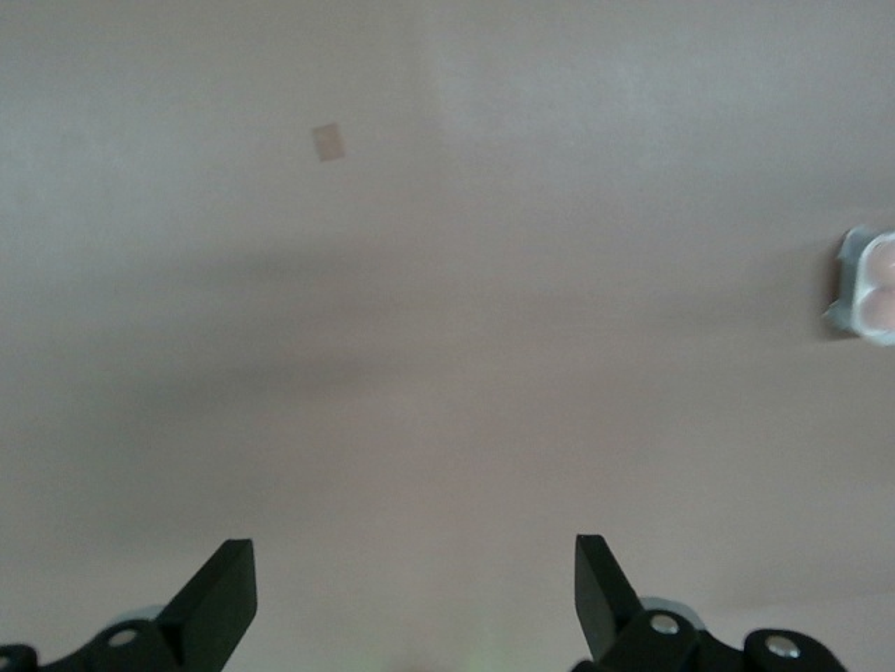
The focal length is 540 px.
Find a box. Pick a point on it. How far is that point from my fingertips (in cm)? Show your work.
Where the fingertips would meet: at (417, 547), depth ≈ 16.4 cm
Box: at (867, 284), depth ≈ 50.5 cm
Ahead = object depth − fingertip depth = 50.5 − 16.4 = 34.1 cm
Right of the fingertips ≈ 40.1 cm
Down from the fingertips ≈ -11.6 cm
Distance = √(ahead² + right² + down²) = √(34.1² + 40.1² + (-11.6)²) = 53.9 cm
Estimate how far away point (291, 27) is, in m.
0.454
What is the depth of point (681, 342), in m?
0.550
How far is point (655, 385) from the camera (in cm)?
56.3
